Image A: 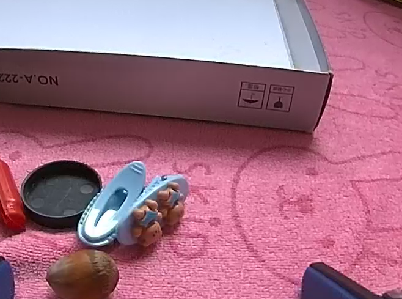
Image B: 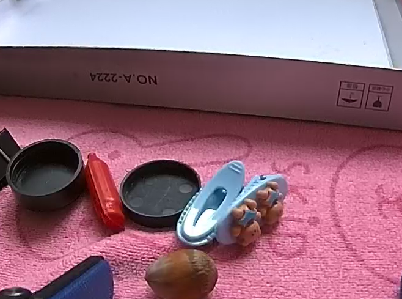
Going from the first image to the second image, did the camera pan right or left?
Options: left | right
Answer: left
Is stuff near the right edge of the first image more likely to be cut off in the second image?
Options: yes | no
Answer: yes
